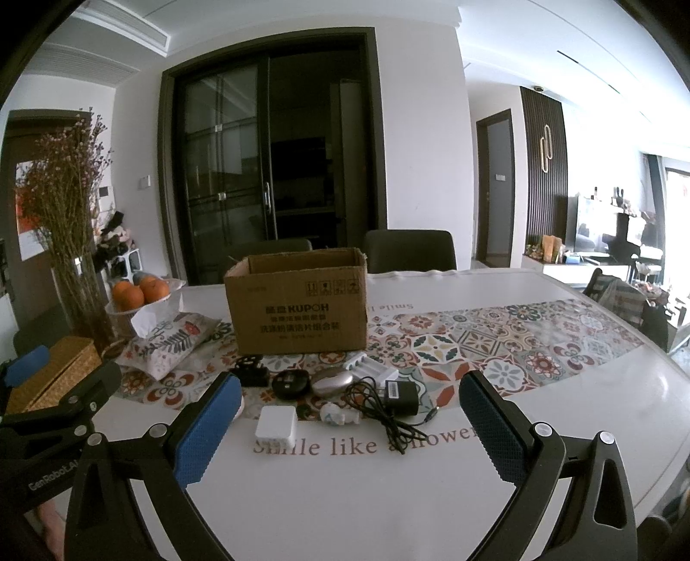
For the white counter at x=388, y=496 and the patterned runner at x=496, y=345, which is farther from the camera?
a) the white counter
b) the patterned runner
b
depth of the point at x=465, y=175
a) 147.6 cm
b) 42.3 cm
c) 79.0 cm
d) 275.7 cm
a
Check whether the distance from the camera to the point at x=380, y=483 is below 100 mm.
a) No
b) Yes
a
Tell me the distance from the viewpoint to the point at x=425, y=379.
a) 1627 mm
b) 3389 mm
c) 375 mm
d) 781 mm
c
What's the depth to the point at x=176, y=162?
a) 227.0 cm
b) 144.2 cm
b
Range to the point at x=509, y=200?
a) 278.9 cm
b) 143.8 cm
a
